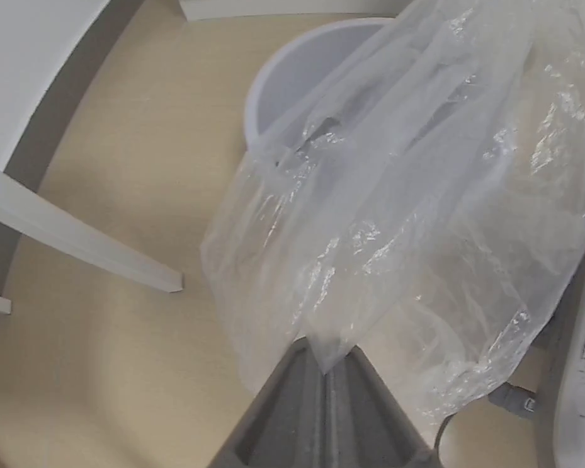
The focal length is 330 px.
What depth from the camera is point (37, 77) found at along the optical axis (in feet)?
1.718

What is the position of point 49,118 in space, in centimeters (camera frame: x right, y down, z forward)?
(-52.7, -22.2, 57.7)

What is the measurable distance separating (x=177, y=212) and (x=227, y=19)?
495 mm

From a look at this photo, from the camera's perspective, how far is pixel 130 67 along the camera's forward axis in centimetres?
66.2

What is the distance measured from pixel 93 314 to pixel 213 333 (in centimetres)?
20.8

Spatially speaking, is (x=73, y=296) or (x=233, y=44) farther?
(x=233, y=44)

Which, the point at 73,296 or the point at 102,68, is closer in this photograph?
the point at 73,296

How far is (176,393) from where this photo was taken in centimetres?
42.2

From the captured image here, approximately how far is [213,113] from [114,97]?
27.0 cm

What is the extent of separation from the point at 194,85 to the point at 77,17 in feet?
1.194

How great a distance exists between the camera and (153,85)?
623mm

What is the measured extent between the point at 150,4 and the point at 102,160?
1.774ft

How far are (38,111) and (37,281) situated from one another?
340 millimetres

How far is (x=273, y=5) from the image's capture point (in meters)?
0.618

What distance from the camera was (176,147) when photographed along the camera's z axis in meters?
0.556

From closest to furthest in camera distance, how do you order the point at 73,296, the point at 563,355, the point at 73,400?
the point at 563,355 → the point at 73,400 → the point at 73,296

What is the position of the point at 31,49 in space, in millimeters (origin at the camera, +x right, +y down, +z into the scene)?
(-542, -342, 489)

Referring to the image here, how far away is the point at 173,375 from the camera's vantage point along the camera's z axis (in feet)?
1.414

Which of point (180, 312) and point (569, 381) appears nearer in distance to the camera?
point (569, 381)

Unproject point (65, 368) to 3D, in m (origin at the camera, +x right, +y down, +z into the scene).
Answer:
(-0.359, 0.226, 0.454)

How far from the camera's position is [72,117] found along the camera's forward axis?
635mm

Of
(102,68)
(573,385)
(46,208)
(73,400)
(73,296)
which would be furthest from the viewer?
(102,68)

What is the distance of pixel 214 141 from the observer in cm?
54.7
